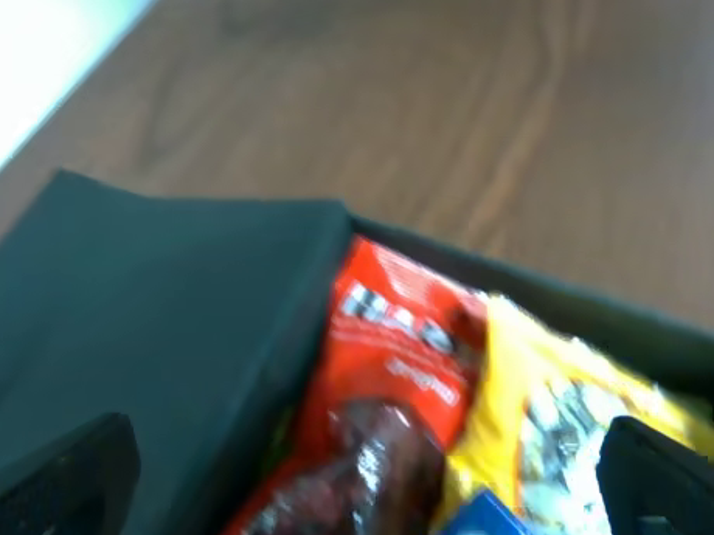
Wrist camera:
depth at the point at (x=214, y=402):
196 mm.
farther of the red packet near (x=384, y=390) and the lid near (x=97, y=326):
The lid.
distance from camera to the point at (x=609, y=144):
316 mm.
lens-to-yellow packet near (x=564, y=434) distance:
183 mm.
farther of the point at (x=149, y=377) and the point at (x=528, y=65):
The point at (x=528, y=65).
nearer to lens (the point at (x=390, y=337) / the point at (x=75, y=208)):
The point at (x=390, y=337).
the point at (x=283, y=441) distance from viewpoint:
215 mm.
